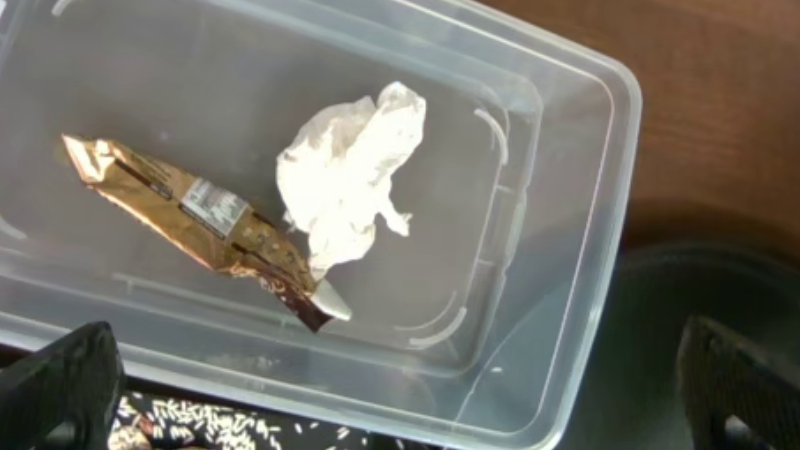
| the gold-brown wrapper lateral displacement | Left by 11.1 cm. |
